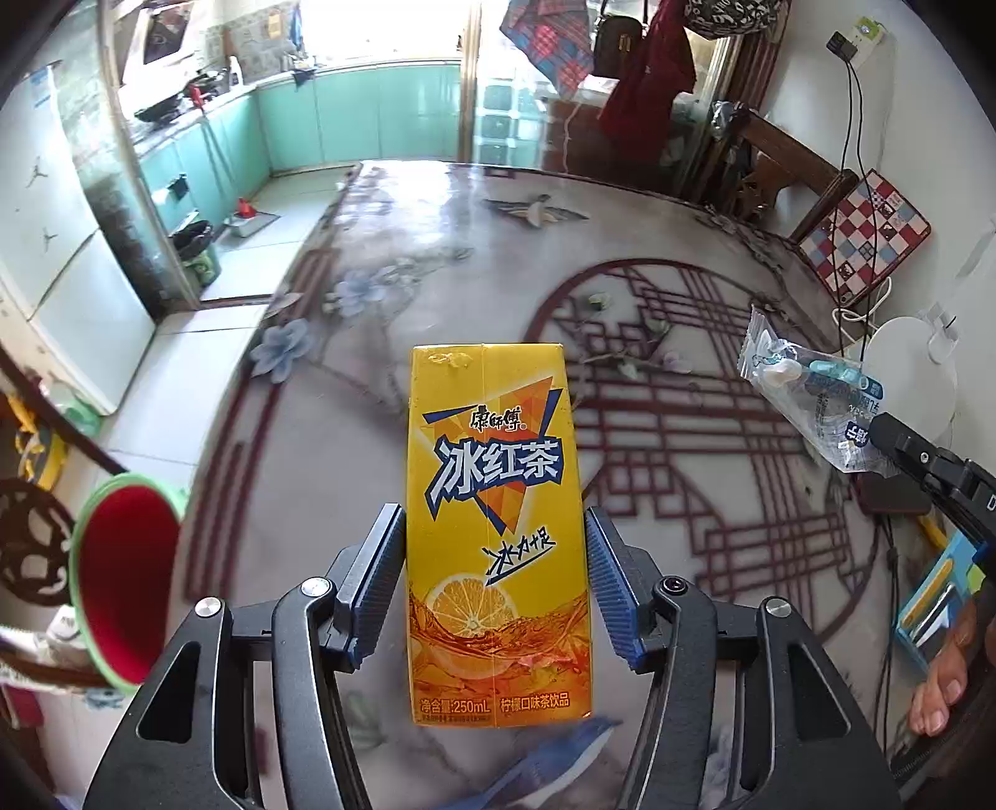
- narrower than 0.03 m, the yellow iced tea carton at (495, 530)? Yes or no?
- No.
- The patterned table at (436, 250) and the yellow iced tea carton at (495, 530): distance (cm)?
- 32.9 cm.
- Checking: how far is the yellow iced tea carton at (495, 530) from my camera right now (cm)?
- 10.9 cm.
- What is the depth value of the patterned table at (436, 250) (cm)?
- 36.5 cm.
